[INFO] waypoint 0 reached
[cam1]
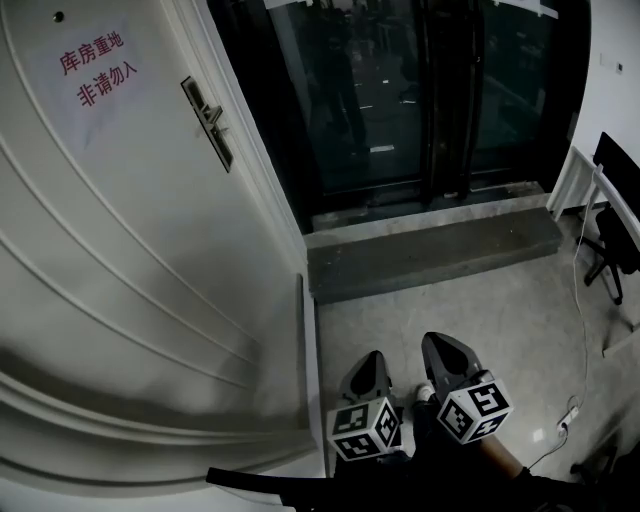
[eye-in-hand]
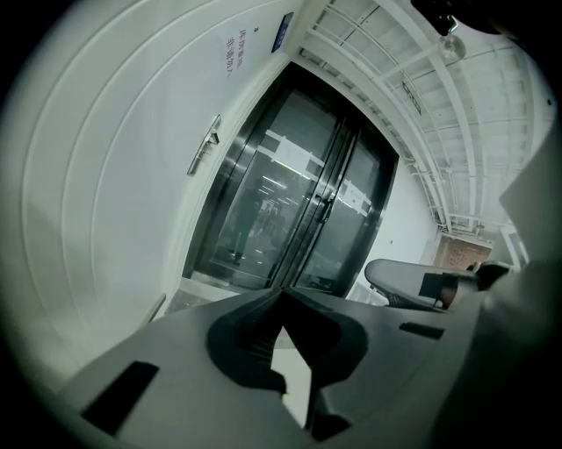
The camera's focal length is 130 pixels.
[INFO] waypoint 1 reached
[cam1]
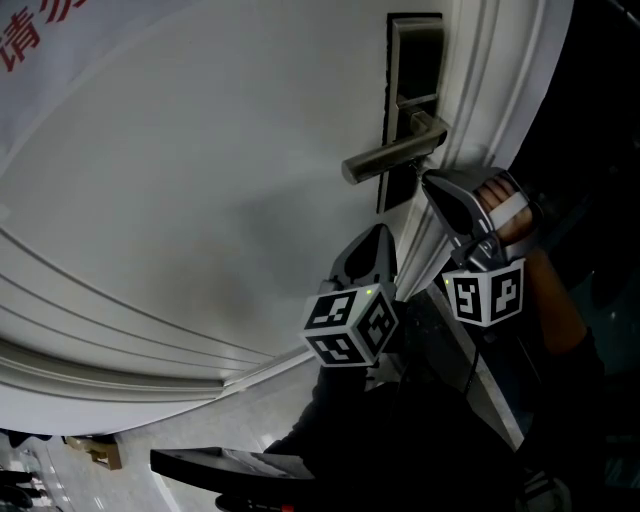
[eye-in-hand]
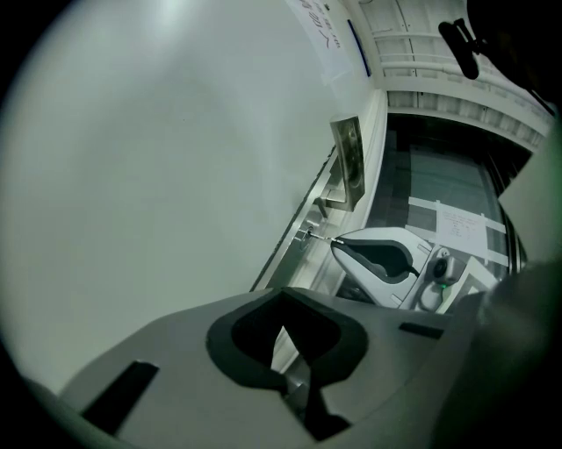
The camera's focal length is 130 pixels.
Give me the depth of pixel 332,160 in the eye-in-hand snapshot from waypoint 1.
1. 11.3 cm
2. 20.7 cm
2. 20.7 cm
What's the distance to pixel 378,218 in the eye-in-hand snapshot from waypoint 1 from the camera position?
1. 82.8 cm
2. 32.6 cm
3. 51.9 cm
3. 51.9 cm
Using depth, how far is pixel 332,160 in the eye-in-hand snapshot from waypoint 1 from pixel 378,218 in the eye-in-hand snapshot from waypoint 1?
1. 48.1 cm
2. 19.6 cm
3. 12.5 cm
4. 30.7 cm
1. 48.1 cm
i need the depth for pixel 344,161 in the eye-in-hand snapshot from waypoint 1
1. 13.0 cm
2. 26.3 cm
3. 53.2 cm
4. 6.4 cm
1. 13.0 cm
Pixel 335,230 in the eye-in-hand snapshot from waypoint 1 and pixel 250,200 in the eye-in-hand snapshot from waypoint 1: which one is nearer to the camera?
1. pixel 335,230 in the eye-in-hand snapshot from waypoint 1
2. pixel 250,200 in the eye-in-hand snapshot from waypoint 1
2. pixel 250,200 in the eye-in-hand snapshot from waypoint 1
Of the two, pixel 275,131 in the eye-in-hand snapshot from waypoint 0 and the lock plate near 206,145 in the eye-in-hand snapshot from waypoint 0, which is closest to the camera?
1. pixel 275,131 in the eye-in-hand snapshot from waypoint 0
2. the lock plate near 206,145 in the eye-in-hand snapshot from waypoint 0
2. the lock plate near 206,145 in the eye-in-hand snapshot from waypoint 0
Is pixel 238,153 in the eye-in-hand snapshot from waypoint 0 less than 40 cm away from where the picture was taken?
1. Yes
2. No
2. No
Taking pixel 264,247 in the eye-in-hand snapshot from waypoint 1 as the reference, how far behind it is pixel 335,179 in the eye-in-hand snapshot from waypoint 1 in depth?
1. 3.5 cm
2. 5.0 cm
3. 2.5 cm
2. 5.0 cm
